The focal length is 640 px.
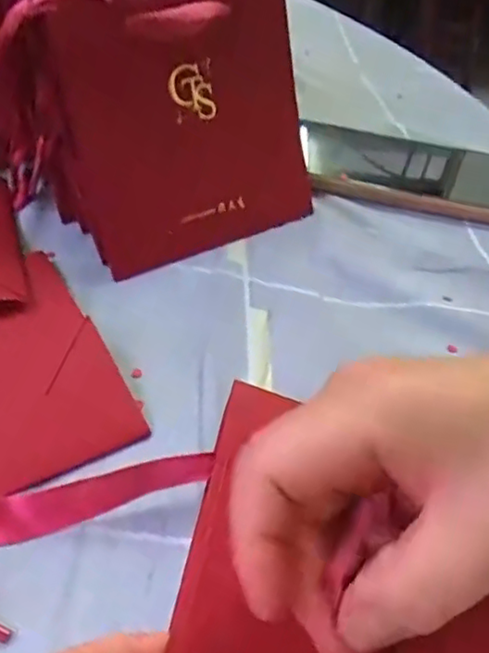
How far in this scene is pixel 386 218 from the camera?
41.6cm

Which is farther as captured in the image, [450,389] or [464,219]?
[464,219]

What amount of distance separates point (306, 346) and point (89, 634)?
192mm

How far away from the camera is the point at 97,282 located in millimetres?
353

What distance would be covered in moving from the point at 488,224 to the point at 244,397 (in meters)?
0.239

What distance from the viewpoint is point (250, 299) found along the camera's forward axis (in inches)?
14.30

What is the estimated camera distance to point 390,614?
6.79 inches

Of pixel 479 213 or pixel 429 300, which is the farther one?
pixel 479 213

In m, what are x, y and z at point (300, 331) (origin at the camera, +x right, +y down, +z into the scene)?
(0.032, 0.003, 0.363)

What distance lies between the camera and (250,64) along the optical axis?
0.363 meters

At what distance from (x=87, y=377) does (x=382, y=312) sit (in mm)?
164

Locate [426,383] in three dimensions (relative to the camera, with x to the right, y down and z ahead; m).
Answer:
(0.050, 0.016, 0.179)

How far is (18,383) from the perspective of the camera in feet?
0.951

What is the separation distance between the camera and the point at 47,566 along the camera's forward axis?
242 millimetres

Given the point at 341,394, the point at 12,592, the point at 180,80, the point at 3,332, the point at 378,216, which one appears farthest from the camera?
the point at 378,216

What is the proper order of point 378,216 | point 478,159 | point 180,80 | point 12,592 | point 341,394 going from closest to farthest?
point 341,394, point 12,592, point 180,80, point 378,216, point 478,159

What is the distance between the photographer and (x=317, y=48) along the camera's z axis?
0.586 metres

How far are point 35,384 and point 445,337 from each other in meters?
0.212

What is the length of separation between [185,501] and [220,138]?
0.694ft

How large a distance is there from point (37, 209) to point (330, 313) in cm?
19.1

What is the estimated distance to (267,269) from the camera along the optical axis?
370mm

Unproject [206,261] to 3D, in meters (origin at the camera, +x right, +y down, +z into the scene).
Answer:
(-0.022, -0.038, 0.370)

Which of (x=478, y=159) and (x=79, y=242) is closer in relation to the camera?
(x=79, y=242)
